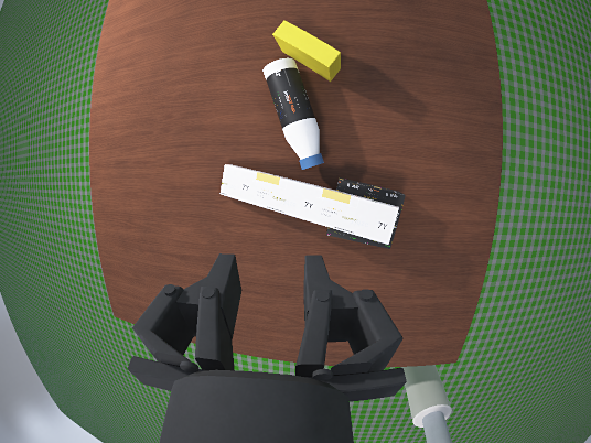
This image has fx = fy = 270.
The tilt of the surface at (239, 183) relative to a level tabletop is 13°.
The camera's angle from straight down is 16°.
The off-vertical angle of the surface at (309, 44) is 90°.
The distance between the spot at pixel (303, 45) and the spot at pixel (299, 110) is 82 millimetres.
